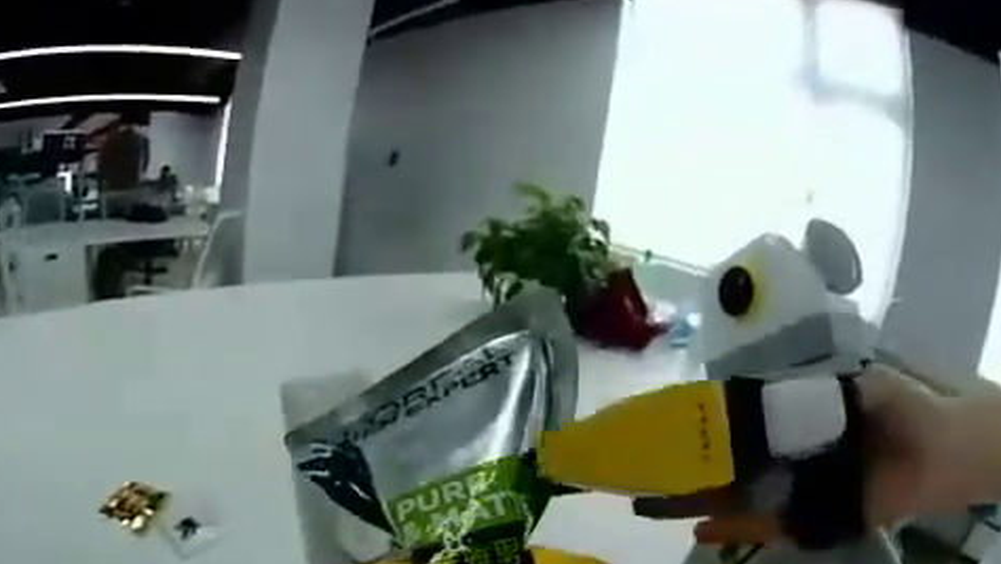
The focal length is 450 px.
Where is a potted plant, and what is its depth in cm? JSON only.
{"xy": [556, 246], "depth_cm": 100.9}
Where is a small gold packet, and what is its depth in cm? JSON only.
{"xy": [134, 505], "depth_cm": 32.6}
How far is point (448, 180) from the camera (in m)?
3.077
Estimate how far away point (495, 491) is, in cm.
10.9
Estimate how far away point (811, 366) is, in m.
0.135
